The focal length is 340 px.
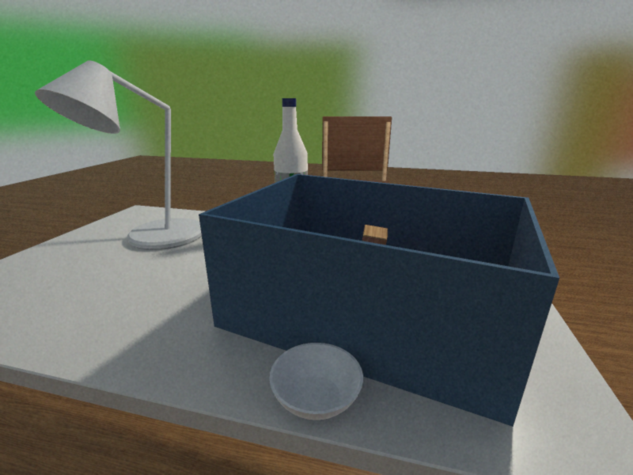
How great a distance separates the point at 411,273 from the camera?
332 mm

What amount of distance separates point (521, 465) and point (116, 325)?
1.685 feet

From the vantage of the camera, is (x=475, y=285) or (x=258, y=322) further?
(x=258, y=322)

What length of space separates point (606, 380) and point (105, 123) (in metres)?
1.753

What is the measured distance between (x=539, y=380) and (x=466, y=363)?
0.431ft

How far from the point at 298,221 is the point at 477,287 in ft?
1.352

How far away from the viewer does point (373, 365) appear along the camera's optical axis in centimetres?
39.1

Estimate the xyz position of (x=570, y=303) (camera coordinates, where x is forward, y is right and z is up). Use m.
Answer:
(1.723, 1.282, -0.333)

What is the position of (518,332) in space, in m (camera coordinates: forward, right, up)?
(0.308, 0.182, -0.086)

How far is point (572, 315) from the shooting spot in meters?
1.630

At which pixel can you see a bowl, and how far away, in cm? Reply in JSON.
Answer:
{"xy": [316, 380], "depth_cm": 39.3}

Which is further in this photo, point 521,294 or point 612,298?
point 612,298

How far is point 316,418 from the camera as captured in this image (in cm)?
32.6

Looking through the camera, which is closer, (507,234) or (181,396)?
(181,396)

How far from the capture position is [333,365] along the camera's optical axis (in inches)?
15.76

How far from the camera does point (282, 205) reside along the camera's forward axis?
602 millimetres

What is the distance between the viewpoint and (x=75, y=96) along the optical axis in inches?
21.03

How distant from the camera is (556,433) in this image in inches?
13.24
